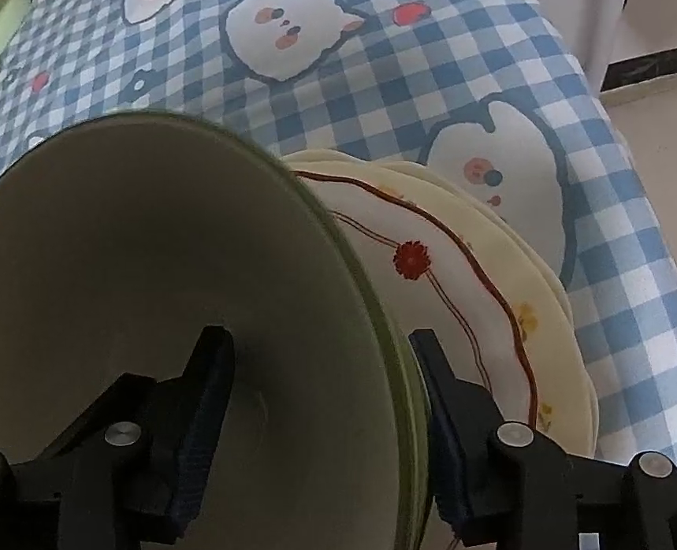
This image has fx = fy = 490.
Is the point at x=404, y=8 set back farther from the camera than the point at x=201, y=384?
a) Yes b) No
a)
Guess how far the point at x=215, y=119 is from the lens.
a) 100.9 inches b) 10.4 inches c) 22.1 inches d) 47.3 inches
b)
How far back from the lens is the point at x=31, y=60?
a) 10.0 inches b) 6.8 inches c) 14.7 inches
c)
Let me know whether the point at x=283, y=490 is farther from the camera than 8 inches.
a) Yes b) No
b)
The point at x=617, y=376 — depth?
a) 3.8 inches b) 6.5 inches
b)
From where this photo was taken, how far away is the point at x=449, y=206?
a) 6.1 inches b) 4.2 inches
a)
